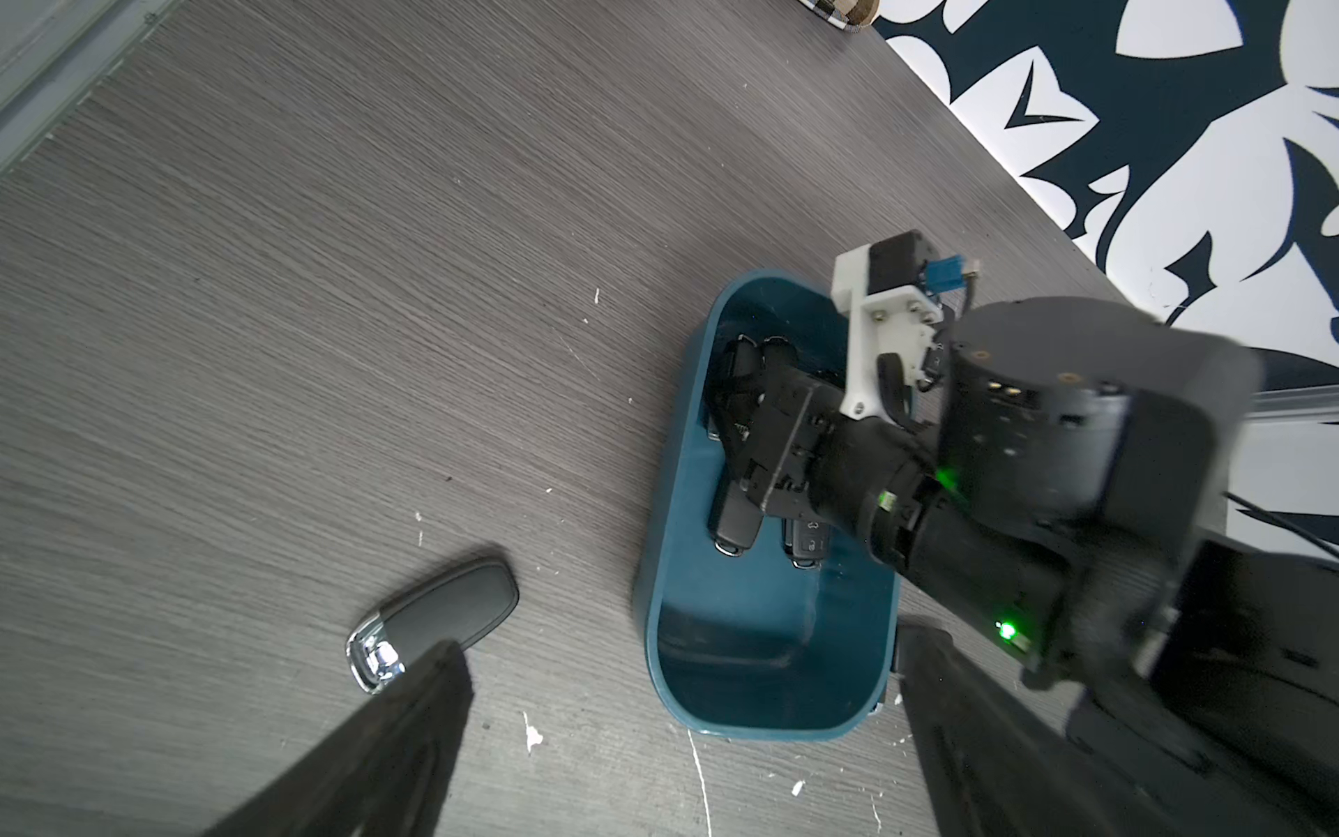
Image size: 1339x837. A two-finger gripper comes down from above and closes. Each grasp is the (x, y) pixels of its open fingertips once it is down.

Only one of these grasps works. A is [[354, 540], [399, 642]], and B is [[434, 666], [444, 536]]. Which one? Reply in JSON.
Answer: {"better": "B", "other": "finger_hits_object"}

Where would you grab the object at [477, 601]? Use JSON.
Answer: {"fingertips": [[433, 559], [472, 657]]}

